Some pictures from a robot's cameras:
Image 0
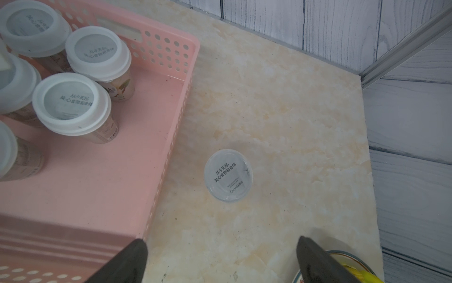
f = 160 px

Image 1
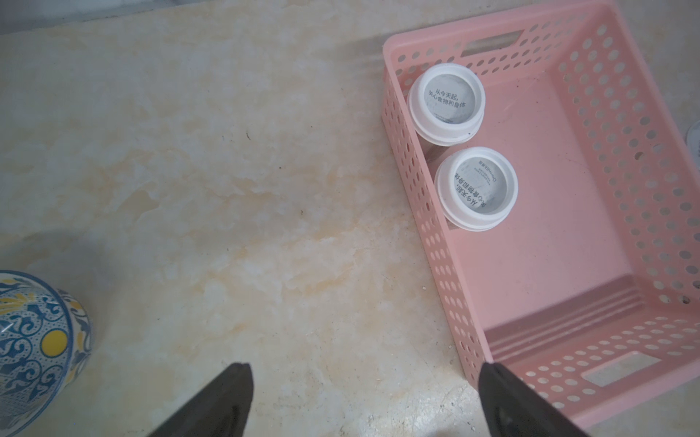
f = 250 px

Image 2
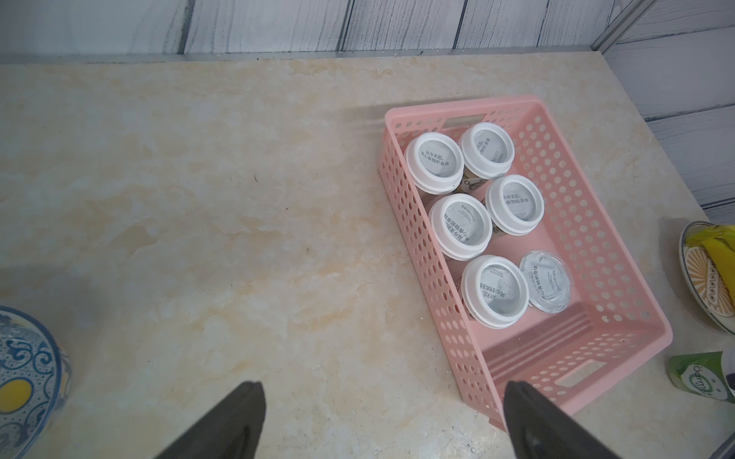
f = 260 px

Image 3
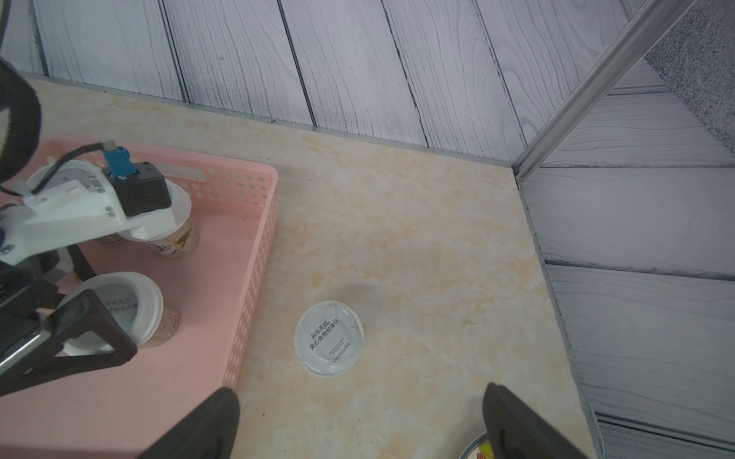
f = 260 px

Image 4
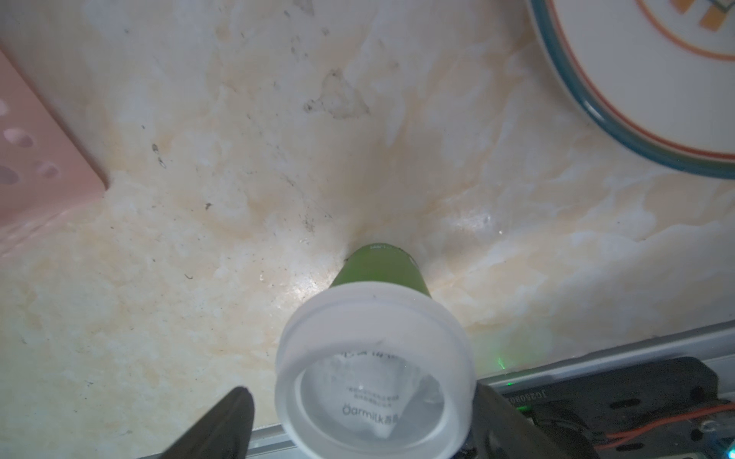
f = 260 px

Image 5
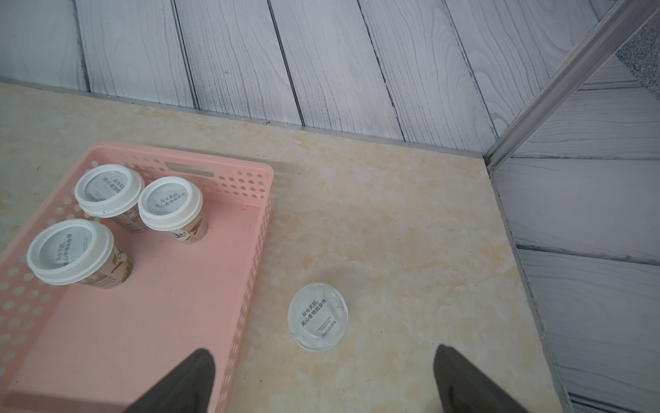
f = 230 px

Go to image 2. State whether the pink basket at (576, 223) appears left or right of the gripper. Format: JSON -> {"estimate": "right"}
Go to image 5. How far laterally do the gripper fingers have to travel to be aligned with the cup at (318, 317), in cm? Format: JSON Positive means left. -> {"left_cm": 1.0}
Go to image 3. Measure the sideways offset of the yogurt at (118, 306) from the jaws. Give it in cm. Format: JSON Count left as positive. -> {"left_cm": 21.2}
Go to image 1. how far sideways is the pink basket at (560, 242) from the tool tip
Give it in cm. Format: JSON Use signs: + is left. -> {"left_cm": -23.7}
